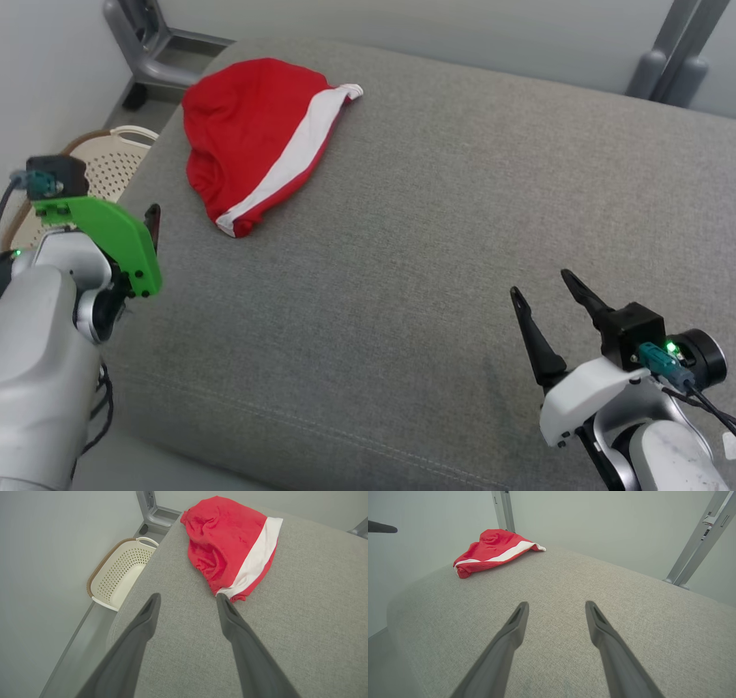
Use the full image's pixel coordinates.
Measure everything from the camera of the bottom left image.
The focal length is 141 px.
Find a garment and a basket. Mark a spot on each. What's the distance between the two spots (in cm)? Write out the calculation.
Garment: at (227, 540), depth ~ 26.1 cm
Basket: at (120, 568), depth ~ 61.3 cm
Difference across the image ~ 35.6 cm
Depth difference = 61.3 - 26.1 = 35.2 cm
Distance = sqrt(difference across the image**2 + depth difference**2) = sqrt(35.6**2 + 35.2**2) = 50.1 cm
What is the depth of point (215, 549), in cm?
24.2
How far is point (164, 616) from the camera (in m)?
0.241
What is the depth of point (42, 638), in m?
0.386
